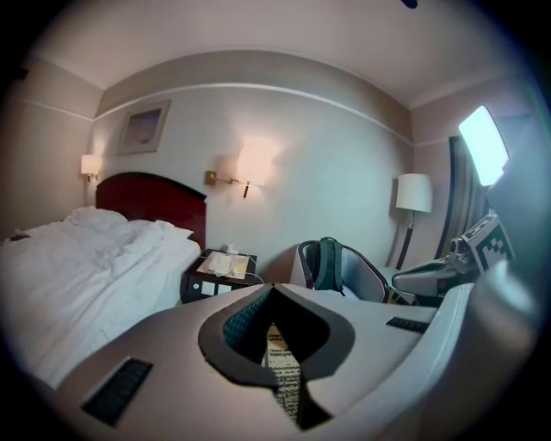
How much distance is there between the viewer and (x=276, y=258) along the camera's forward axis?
1.310 meters

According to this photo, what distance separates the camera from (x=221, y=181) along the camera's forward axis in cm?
113.4

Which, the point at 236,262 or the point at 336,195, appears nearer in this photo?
the point at 236,262

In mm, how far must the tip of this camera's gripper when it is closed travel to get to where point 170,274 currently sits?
908

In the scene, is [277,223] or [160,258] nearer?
[160,258]

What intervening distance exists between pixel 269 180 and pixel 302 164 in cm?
34.3

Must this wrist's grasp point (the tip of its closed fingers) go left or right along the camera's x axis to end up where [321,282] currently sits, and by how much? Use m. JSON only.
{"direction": "right", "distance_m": 0.408}

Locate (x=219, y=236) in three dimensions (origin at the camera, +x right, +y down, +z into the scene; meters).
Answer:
(-0.511, 0.184, 1.229)

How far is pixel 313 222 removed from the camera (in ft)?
4.149

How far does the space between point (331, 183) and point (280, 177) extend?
1.677 feet

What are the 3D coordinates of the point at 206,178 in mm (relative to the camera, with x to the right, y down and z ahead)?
(-612, -365, 1118)

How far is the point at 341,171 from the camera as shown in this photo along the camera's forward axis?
1.193 meters

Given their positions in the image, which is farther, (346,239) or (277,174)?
(346,239)

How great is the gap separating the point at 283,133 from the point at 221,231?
1.099 m

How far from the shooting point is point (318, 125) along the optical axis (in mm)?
1094

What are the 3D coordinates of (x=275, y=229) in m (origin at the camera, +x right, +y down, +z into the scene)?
(0.030, 0.113, 1.251)

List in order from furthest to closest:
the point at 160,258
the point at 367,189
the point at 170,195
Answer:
the point at 367,189 > the point at 170,195 > the point at 160,258

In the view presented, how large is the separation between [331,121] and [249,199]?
3.840 feet

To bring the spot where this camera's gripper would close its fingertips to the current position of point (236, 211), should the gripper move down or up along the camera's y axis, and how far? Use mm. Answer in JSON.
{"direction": "up", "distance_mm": 113}

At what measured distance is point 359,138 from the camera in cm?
113.8

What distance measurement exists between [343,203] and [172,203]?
5.675ft

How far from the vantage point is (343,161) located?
3.856 feet

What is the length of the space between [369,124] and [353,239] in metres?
1.373

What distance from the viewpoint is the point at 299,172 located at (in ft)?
3.836

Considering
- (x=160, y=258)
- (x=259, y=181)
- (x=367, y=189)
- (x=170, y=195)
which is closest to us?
(x=160, y=258)

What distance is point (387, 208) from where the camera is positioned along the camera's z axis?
130.8cm

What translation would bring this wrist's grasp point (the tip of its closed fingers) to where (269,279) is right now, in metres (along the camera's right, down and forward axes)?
(-0.031, 0.626, 1.246)
